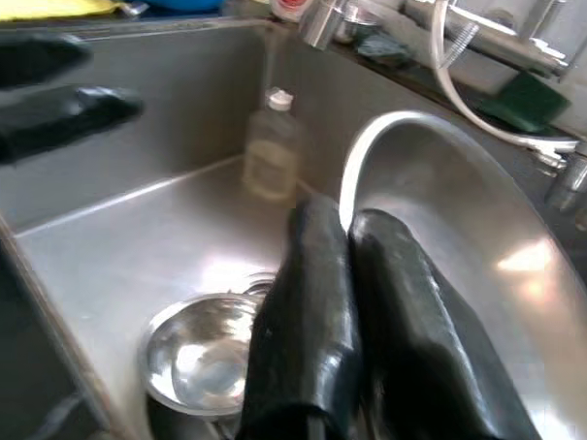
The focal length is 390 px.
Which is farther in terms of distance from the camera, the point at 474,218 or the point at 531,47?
the point at 531,47

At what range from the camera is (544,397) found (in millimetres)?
176

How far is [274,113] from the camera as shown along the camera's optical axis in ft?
1.715

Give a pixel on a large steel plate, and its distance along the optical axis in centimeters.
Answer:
(451, 233), 19.3 centimeters

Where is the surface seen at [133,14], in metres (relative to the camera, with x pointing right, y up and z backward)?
(-0.185, 0.239, -0.446)

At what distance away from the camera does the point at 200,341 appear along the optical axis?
40.3 centimetres

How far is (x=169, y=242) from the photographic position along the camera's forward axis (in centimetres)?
51.5

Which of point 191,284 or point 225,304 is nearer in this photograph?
point 225,304

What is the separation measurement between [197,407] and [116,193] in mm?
321

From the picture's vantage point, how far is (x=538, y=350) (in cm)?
19.0

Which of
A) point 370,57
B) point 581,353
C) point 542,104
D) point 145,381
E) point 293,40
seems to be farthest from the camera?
point 293,40

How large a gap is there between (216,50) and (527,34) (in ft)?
1.184

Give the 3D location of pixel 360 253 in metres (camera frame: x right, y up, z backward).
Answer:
(0.013, -0.006, -0.077)

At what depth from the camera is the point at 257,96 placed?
609 mm

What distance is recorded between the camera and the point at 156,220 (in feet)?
1.758

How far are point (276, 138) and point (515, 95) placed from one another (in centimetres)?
29.5

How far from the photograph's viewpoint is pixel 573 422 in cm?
16.9

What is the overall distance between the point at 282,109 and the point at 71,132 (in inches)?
13.87
